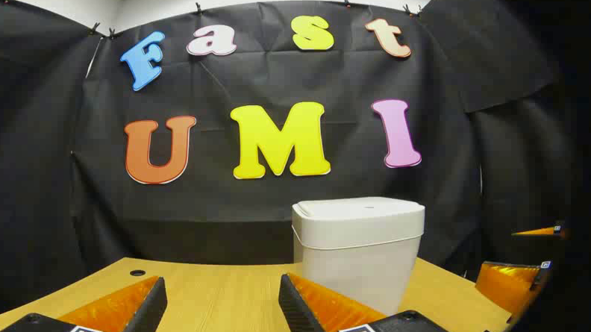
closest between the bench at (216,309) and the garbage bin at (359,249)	the garbage bin
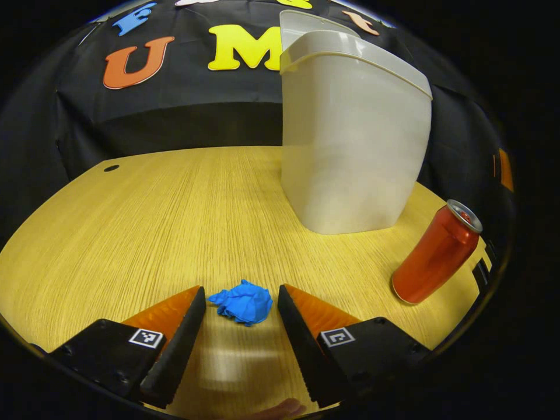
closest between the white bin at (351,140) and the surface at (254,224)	the white bin at (351,140)
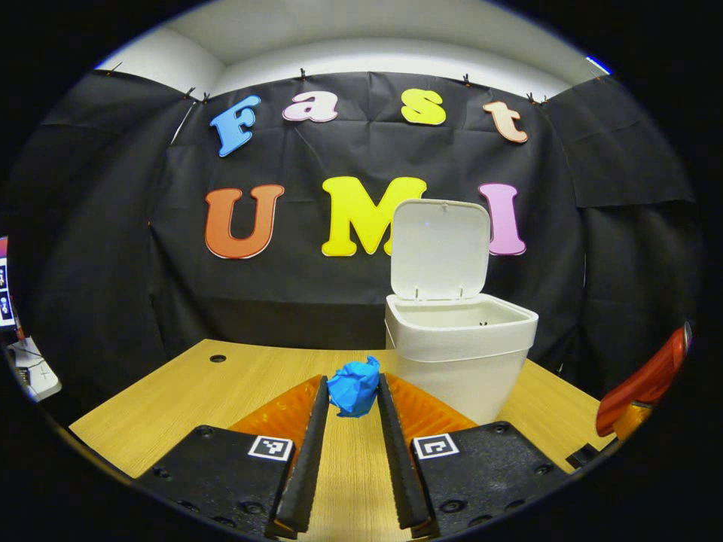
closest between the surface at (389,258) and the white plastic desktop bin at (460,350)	the white plastic desktop bin at (460,350)
